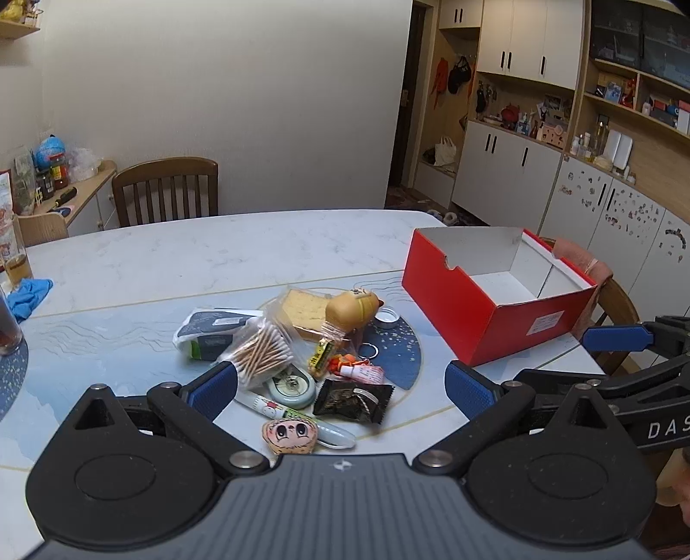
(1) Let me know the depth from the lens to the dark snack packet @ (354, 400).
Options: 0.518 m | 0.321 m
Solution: 0.321 m
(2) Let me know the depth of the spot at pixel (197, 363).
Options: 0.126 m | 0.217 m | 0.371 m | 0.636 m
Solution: 0.371 m
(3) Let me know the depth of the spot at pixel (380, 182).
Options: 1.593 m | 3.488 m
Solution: 1.593 m
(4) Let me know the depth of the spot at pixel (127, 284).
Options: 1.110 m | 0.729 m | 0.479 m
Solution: 0.479 m
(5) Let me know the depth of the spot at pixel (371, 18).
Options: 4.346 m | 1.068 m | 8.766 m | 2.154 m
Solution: 1.068 m
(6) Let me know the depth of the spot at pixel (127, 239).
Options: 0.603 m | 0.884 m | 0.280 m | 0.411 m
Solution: 0.603 m
